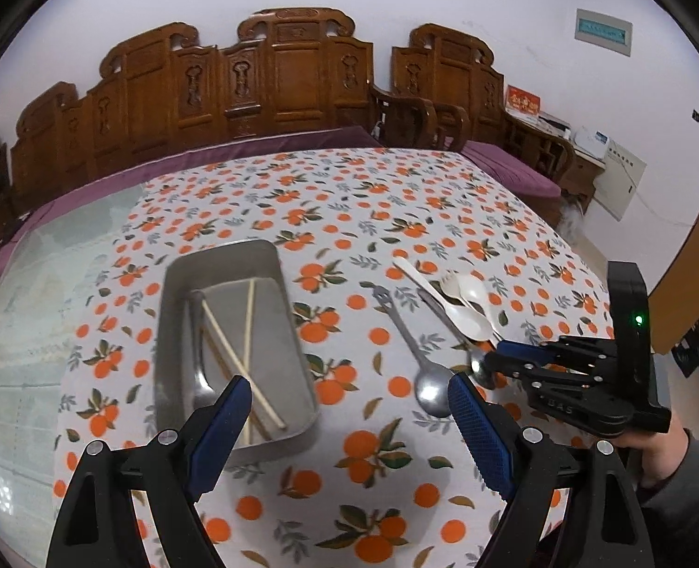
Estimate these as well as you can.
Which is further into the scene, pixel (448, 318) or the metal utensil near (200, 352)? pixel (448, 318)
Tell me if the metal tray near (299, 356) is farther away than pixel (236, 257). No.
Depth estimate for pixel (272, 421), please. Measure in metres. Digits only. 0.208
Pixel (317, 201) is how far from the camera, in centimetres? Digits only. 45.9
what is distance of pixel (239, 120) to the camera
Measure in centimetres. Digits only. 103.9
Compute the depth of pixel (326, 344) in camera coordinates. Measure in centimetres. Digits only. 26.9
